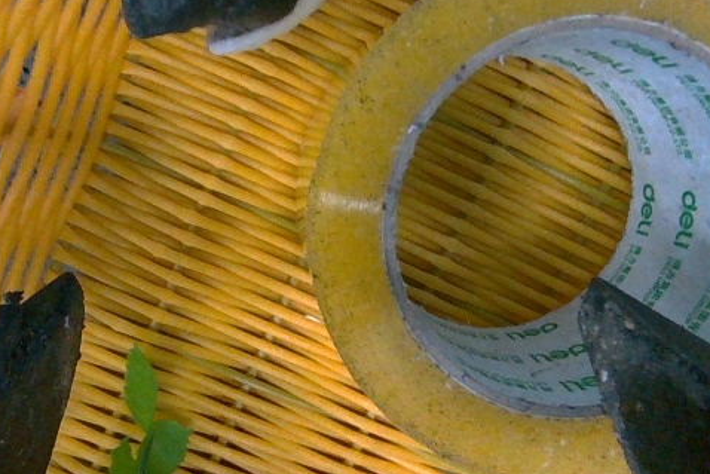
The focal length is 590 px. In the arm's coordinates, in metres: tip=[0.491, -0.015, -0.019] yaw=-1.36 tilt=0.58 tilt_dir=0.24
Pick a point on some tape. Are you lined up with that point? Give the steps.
Tape: at (639, 17)
Going straight down, the gripper lands at: (324, 288)
Error right in the image ≈ 0.058 m
Error up in the image ≈ 0.053 m
Image right, in the arm's axes = (cos(yaw), sin(yaw)) = (cos(-1.36), sin(-1.36)) = (0.209, -0.978)
Image up, in the arm's axes = (-sin(yaw), cos(yaw)) = (0.978, 0.209)
Move = error right × image right + error up × image up = 0.058 × (0.209, -0.978) + 0.053 × (0.978, 0.209) = (0.064, -0.046) m
Target = tip + move = (0.491, -0.015) + (0.064, -0.046) = (0.555, -0.061) m
Distance to move = √(0.064² + (-0.046)²) = 0.079 m
Lined up (within 0.02 m)? 0.079 ≥ 0.02, so no
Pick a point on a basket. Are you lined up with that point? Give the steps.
Basket: at (39, 143)
Going straight down, the gripper lands at: (324, 288)
Error right in the image ≈ -0.067 m
Error up in the image ≈ 0.031 m
Image right, in the arm's axes = (cos(yaw), sin(yaw)) = (cos(-1.36), sin(-1.36)) = (0.209, -0.978)
Image up, in the arm's axes = (-sin(yaw), cos(yaw)) = (0.978, 0.209)
Move = error right × image right + error up × image up = -0.067 × (0.209, -0.978) + 0.031 × (0.978, 0.209) = (0.016, 0.072) m
Target = tip + move = (0.491, -0.015) + (0.016, 0.072) = (0.507, 0.057) m
Distance to move = √(0.016² + 0.072²) = 0.074 m
Lined up (within 0.02 m)? 0.074 ≥ 0.02, so no
